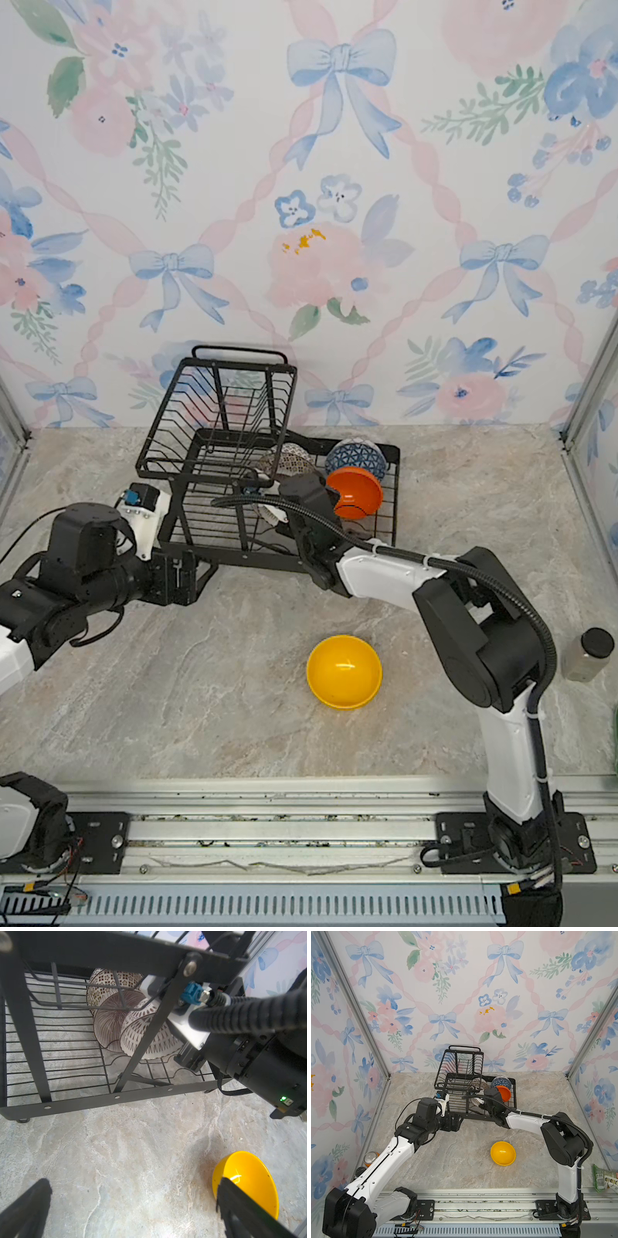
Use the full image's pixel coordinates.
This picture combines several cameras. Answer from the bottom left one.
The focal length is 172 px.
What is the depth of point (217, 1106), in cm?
39.6
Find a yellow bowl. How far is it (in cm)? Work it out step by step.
Pixel: (246, 1178)
Edges: (214, 1169), (276, 1190)
Size in the image = sqrt((276 - 214)**2 + (1190 - 1169)**2) = 65 px
True size ~ 11.2 cm
Distance from the camera = focal length * true size / size in the image = 172 * 11.2 / 65 = 29.6 cm
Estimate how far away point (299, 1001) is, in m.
0.064
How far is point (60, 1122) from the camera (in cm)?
27.6
